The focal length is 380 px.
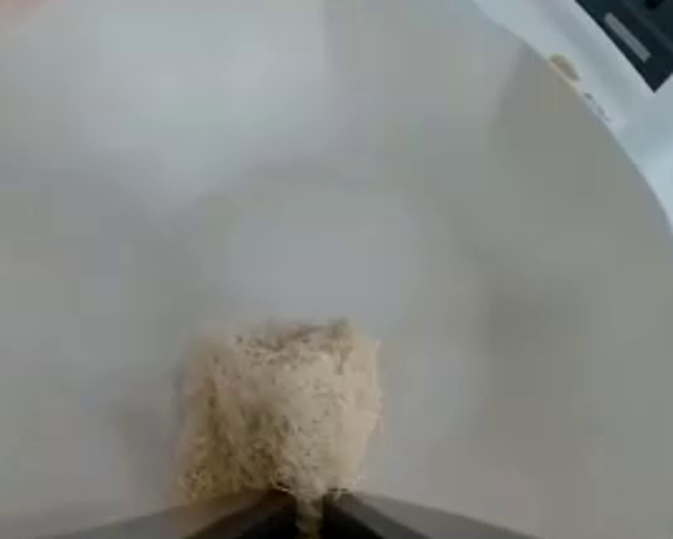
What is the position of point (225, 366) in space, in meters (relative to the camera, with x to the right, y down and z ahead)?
(-0.034, 0.030, 0.111)

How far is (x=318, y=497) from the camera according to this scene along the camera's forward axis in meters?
0.099

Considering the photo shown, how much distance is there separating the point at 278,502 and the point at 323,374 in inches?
1.55

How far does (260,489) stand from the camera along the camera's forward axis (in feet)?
0.328

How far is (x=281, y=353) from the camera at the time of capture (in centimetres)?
11.1

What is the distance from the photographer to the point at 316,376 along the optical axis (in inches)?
4.25

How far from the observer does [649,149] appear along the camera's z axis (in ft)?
0.821

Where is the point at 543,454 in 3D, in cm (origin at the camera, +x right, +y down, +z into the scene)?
(12.0, 10.4, 18.9)

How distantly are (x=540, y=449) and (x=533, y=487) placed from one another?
22 mm

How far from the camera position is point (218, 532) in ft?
0.234

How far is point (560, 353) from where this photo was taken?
8.46 inches

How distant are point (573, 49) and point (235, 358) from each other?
0.450 metres

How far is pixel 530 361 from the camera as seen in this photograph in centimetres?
21.4

